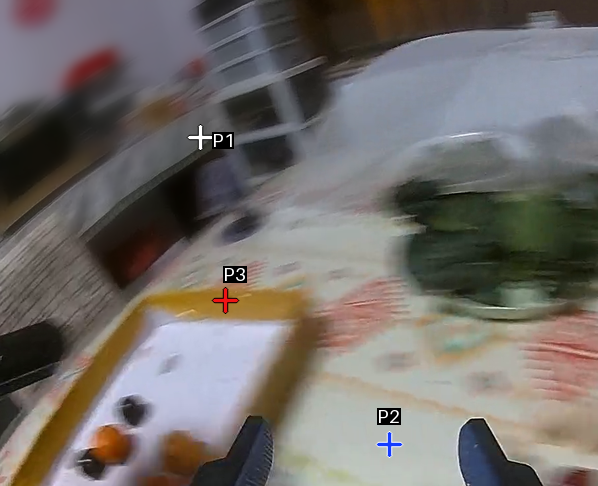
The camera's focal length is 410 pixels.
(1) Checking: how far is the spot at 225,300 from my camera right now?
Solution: ~38.3cm
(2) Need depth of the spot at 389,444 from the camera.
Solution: ~22.6cm
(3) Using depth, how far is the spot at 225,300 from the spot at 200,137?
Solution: ~134.8cm
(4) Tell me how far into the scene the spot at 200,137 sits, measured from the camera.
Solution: ~159.3cm
